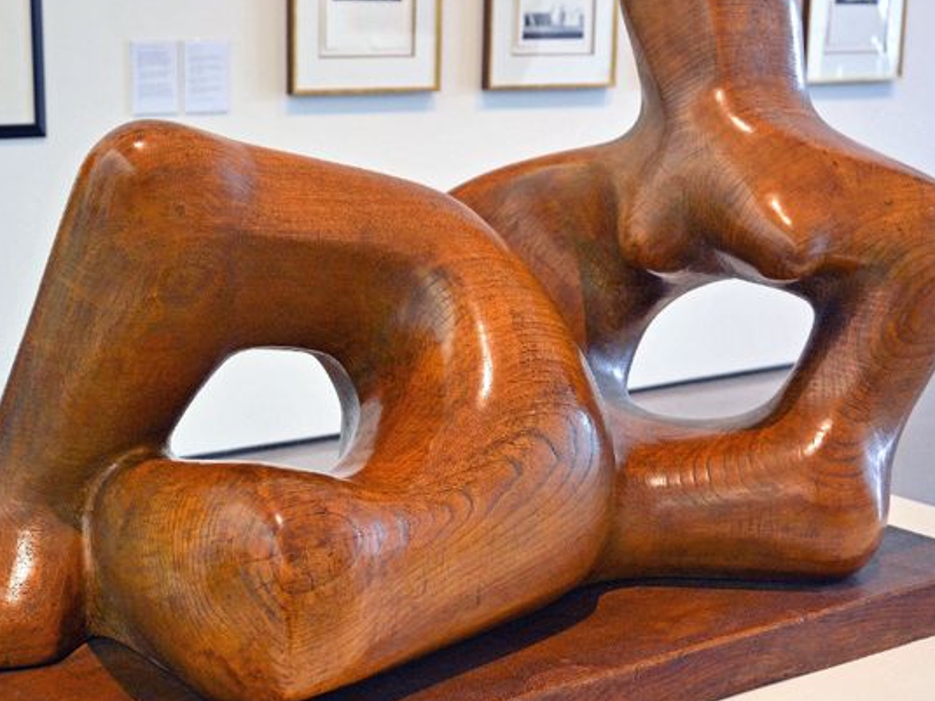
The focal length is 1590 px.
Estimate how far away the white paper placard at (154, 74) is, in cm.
356.1
